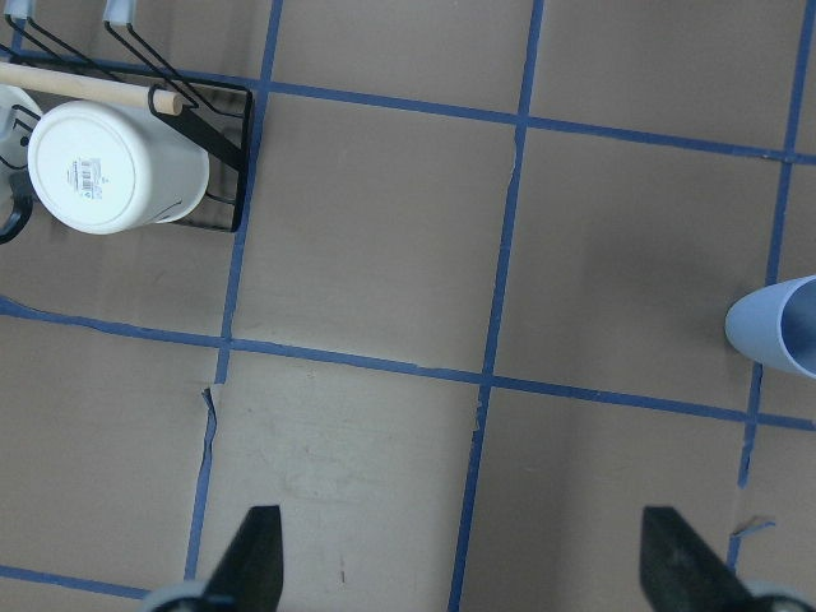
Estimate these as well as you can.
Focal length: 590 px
1. Grasp planning: width of the cup at column 111, row 168? Give it in centimeters.
8.2
